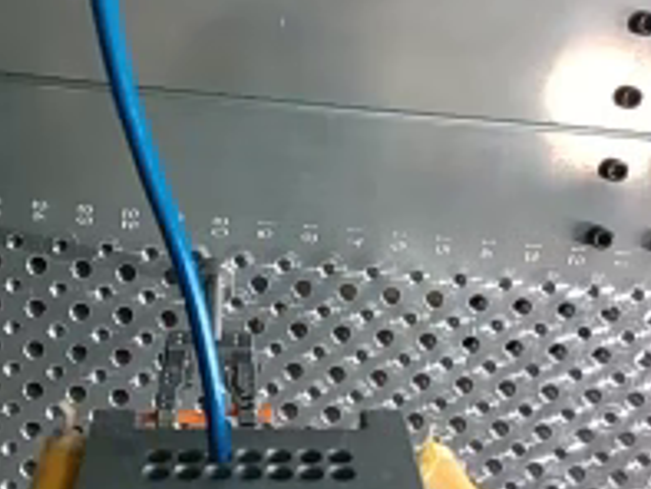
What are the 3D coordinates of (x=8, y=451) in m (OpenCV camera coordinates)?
(-0.150, 0.097, 0.454)

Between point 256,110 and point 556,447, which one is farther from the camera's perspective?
point 556,447

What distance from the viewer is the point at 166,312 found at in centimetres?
45.0

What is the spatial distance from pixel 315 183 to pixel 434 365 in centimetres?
10.2

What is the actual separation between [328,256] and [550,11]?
0.136 metres

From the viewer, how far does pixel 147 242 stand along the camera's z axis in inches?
17.22

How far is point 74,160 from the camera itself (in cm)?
42.6

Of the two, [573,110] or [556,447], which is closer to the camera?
[573,110]

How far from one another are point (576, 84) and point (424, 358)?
0.135 metres

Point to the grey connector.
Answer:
[249, 480]

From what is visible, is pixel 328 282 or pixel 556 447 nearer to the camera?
pixel 328 282

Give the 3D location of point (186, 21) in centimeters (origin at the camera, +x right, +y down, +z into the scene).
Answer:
(-5.8, -9.2, 41.9)

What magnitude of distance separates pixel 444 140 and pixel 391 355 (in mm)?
100

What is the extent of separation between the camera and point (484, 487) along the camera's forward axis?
48.2cm

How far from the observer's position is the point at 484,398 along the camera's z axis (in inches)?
18.50

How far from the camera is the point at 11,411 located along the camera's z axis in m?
0.450

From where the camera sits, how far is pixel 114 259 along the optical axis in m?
0.437

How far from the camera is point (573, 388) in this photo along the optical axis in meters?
0.473
